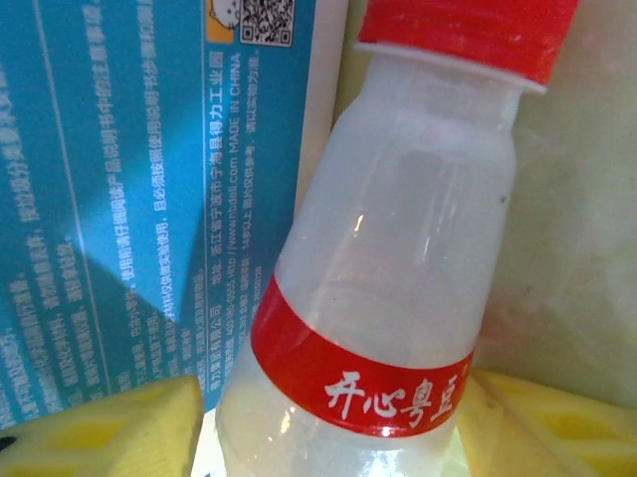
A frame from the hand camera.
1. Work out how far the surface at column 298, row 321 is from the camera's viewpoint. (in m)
0.065 metres
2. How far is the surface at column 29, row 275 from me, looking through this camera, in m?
0.063 metres
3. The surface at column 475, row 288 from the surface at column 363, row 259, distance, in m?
0.020 metres
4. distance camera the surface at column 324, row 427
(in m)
0.065 metres
